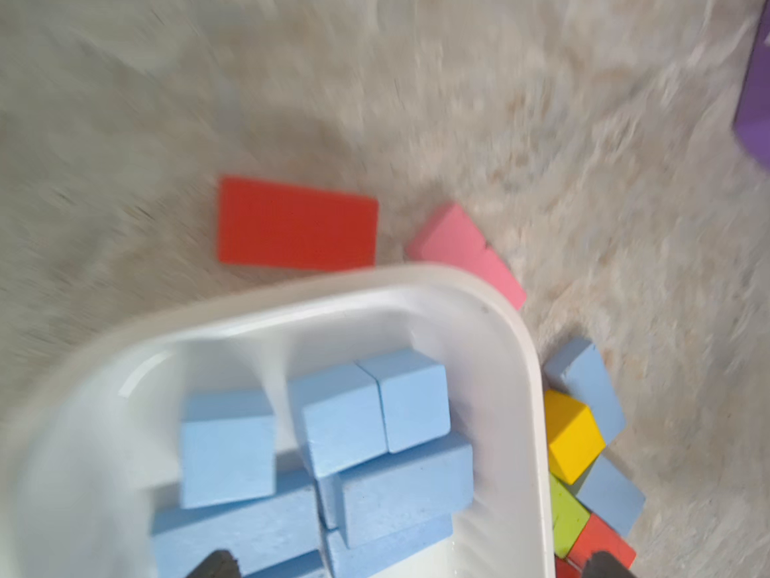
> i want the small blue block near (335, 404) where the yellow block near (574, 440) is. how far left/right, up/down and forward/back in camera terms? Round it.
right by 4 inches, then down by 1 inch, then forward by 2 inches
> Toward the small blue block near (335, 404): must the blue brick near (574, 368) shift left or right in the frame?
left
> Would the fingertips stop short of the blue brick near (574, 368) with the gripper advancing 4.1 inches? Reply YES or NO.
YES
